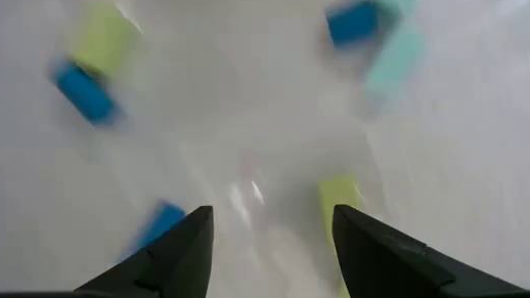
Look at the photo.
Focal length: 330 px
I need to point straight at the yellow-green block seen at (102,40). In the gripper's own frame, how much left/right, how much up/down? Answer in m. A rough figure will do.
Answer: left: 0.15m; up: 0.06m
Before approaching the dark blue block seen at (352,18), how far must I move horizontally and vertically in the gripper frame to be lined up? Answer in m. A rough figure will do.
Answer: right: 0.08m; up: 0.08m
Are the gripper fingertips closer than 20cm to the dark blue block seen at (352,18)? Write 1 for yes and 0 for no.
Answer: 0
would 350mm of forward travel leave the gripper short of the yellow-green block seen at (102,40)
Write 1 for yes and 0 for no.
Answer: 0
